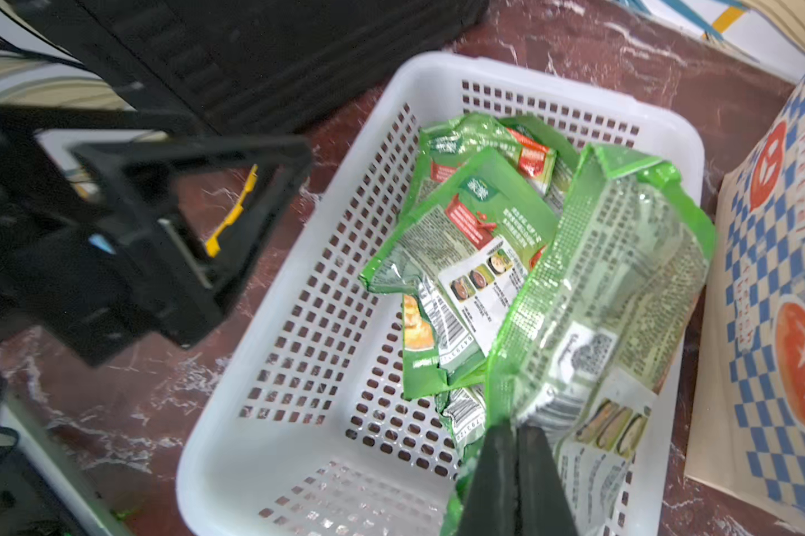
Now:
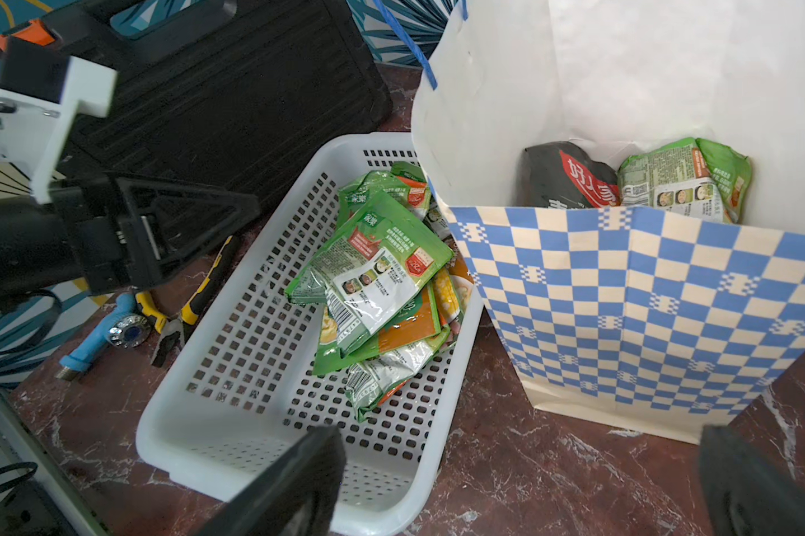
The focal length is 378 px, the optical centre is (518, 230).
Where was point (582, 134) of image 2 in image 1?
hidden
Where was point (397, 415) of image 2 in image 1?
hidden
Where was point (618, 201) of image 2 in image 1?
hidden
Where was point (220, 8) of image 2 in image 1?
out of view
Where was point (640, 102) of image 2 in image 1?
out of view
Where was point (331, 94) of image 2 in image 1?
out of view
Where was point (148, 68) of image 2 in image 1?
out of view
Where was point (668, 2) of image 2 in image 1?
out of view
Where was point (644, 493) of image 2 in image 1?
out of view
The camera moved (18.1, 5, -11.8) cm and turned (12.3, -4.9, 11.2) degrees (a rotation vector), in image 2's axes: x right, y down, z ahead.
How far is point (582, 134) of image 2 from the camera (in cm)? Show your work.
In image 1: hidden, so can't triangulate
Estimated depth ≈ 44.2 cm
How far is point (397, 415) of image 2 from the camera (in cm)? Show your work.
In image 1: hidden, so can't triangulate
Estimated depth ≈ 38.2 cm
